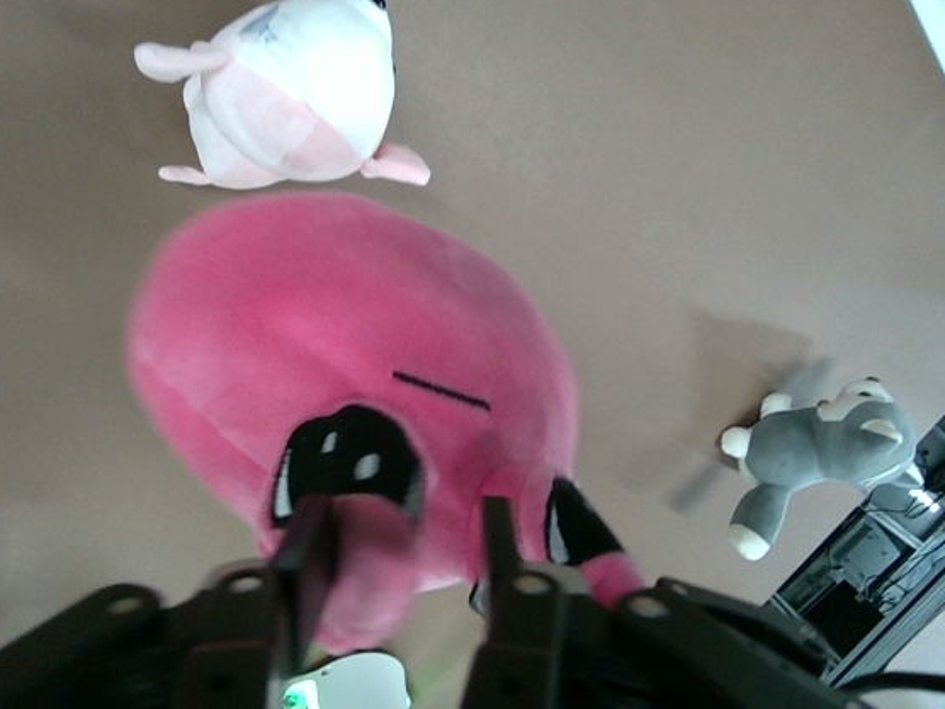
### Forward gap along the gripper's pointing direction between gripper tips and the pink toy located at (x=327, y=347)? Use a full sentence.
Looking down the gripper's axis, the fingertips are behind the pink toy located at (x=327, y=347) by 4 cm.

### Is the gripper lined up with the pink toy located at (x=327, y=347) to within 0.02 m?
no

